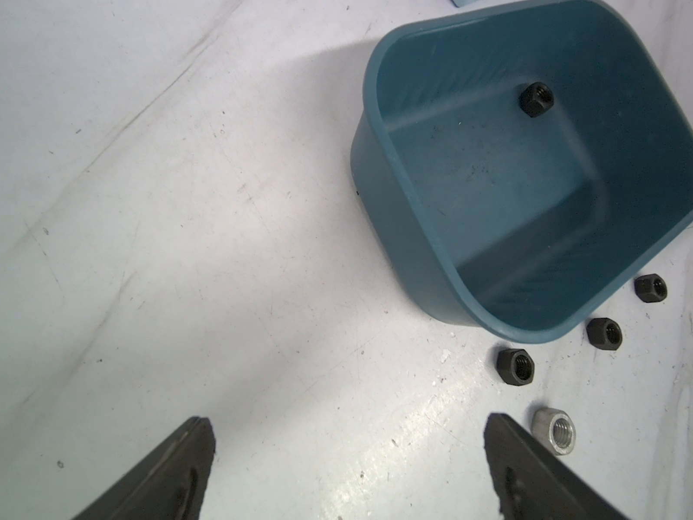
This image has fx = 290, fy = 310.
(1) Seen from the camera, to align the gripper with the silver nut @ 552,427, should I move the gripper right or left?
1. right
2. left
Solution: 1. right
(2) Which border of the image, left or right, is farther from the black nut @ 515,363?
1. right
2. left
Solution: 2. left
